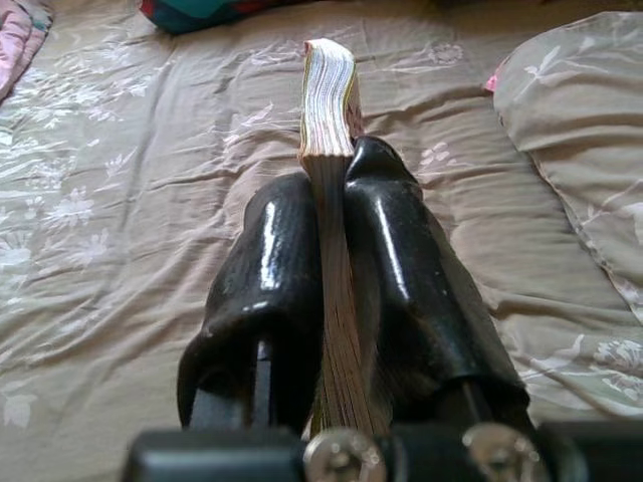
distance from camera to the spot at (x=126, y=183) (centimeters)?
Roughly 62.9 cm.

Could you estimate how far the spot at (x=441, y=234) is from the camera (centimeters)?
Roughly 7.3 cm.

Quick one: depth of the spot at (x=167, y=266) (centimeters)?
Roughly 50.9 cm.

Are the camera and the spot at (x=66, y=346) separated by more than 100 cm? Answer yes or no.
No.

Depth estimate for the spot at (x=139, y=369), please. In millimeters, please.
Roughly 424 mm.

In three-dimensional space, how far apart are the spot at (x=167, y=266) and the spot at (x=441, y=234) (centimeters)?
Roughly 48.7 cm.

